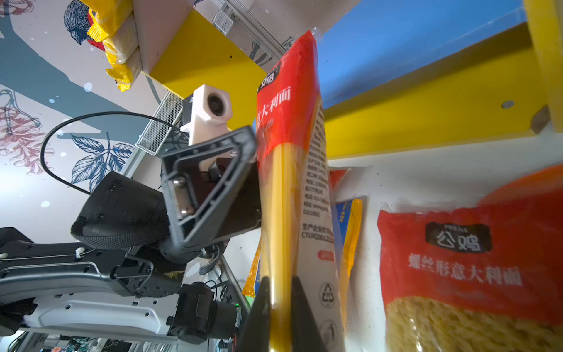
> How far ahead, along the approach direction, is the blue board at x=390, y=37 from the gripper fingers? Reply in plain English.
Ignoring sideways offset, the blue board at x=390, y=37 is ahead of the fingertips along the approach axis by 207 mm.
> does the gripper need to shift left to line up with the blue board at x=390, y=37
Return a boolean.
false
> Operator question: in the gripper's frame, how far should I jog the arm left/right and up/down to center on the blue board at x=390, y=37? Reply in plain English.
Aligning the claw with the blue board at x=390, y=37 in the gripper's frame takes 125 mm to the right and 117 mm up.
